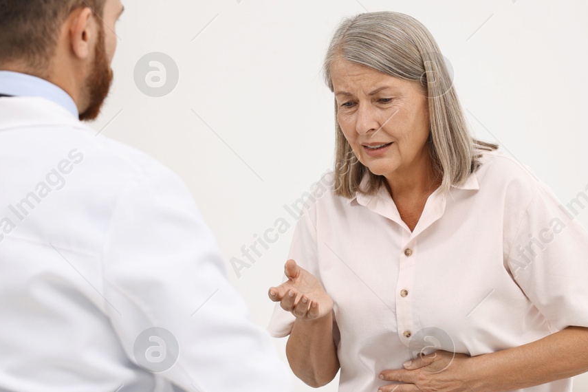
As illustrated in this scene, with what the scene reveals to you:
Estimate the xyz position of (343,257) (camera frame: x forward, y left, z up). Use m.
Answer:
(1.96, -0.10, -0.13)

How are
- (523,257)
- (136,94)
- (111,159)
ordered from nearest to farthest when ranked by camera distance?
1. (111,159)
2. (523,257)
3. (136,94)

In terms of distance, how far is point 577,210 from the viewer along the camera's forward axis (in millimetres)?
3433

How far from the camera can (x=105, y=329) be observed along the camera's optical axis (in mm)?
1121

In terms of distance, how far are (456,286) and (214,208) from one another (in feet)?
5.04

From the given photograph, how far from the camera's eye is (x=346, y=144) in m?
2.03

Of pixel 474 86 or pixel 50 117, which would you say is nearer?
pixel 50 117

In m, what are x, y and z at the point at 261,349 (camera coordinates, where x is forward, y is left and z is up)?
(1.13, 0.04, -0.18)

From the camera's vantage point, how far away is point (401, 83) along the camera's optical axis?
188 cm

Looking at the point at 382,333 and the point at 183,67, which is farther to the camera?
the point at 183,67

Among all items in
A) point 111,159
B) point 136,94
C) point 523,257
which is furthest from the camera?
point 136,94

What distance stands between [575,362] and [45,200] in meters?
1.07

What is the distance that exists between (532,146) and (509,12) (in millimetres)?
477

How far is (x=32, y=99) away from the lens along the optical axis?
119 cm

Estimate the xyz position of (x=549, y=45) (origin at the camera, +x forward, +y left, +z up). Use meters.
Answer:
(3.40, -0.91, 0.54)

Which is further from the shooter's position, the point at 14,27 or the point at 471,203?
the point at 471,203

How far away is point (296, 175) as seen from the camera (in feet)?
10.8

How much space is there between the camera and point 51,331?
1.11m

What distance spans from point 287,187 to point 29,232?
2.20 metres

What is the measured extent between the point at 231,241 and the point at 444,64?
147cm

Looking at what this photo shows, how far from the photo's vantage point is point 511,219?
1815mm

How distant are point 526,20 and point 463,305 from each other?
6.08ft

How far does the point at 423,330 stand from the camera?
5.99 ft
